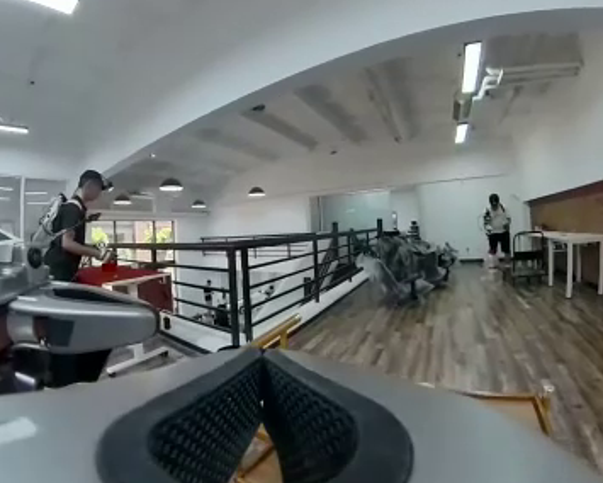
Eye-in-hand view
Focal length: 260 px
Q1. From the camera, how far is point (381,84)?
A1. The camera sees point (381,84) at a depth of 376.6 centimetres.

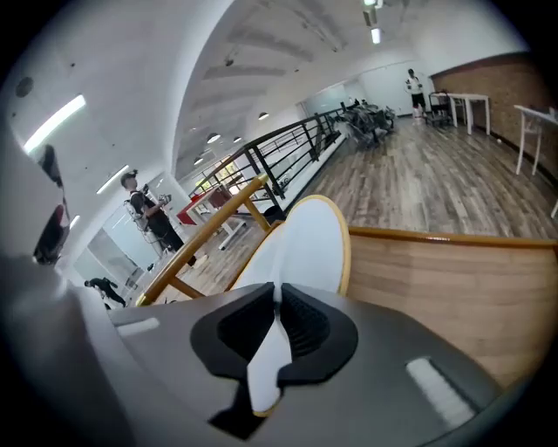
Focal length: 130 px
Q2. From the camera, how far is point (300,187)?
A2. The camera sees point (300,187) at a depth of 205.8 centimetres.

